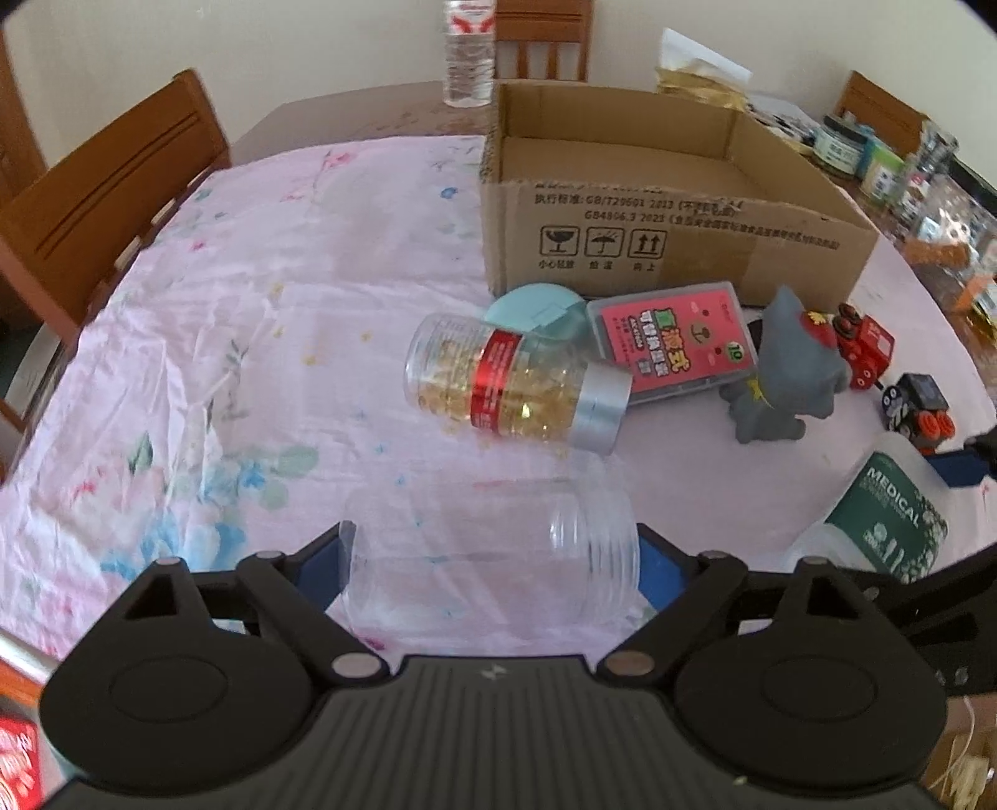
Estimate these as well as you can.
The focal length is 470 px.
**After mirroring the image horizontally, which of the two has the larger x coordinate, the silver cap @ <604, 397> or the red toy truck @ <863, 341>?**
the silver cap

**Scanning this image left to right, as in English, would you reach the red toy truck after or before the centre?**
after

